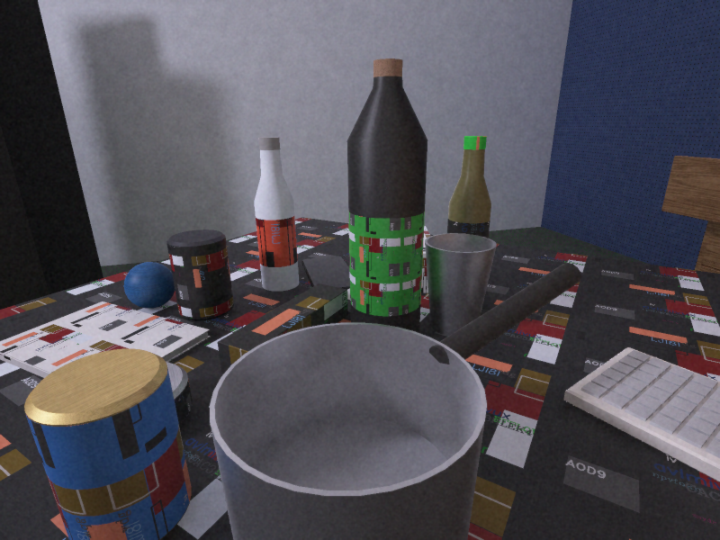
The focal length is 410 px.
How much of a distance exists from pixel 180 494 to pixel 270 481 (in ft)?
0.400

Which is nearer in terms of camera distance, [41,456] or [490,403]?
[41,456]

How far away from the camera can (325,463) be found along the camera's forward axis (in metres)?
0.321

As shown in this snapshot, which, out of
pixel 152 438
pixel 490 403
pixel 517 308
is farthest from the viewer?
pixel 490 403

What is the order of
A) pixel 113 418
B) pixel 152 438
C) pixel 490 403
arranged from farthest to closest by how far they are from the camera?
pixel 490 403
pixel 152 438
pixel 113 418

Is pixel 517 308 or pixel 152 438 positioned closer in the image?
pixel 152 438

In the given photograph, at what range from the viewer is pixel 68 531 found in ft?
0.819

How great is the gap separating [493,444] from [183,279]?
0.415 meters

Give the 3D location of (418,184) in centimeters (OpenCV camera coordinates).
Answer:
(6.3, -9.2, 44.2)

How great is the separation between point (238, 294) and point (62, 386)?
406 millimetres

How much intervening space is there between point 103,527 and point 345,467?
0.157 meters

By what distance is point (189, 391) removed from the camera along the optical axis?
382 millimetres

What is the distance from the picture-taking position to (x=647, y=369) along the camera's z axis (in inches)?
16.25

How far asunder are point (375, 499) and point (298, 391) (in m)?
0.169

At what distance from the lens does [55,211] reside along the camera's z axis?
1.913 metres

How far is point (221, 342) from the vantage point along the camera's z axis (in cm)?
42.7

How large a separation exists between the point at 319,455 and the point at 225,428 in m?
0.091

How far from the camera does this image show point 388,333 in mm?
339

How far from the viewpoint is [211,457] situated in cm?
33.3

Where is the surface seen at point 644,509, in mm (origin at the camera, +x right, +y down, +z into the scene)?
(196, 165, 285)

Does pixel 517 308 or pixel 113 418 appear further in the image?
pixel 517 308

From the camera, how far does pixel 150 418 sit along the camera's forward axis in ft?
0.795

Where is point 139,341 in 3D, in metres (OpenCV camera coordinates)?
(-0.261, 0.085, 0.490)
